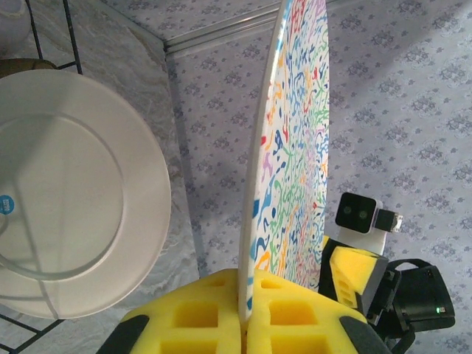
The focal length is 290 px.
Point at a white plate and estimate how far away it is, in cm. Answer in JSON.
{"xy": [85, 186], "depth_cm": 27.6}
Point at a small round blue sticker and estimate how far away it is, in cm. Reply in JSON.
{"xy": [7, 204], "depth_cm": 28.4}
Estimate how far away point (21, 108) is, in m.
0.276
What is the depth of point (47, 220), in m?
0.282
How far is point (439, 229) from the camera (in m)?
0.684
